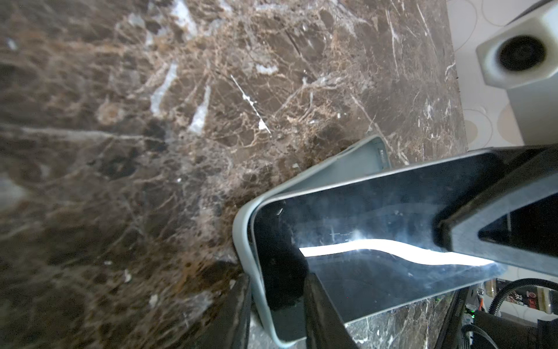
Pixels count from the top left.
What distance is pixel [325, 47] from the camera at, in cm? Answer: Roughly 14.9 cm from the viewpoint.
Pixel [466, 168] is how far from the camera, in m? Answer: It's about 0.111 m away.
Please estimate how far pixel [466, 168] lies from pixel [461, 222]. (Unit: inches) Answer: It comes to 1.2 in.
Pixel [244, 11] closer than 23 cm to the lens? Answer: Yes.
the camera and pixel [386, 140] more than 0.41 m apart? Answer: No.
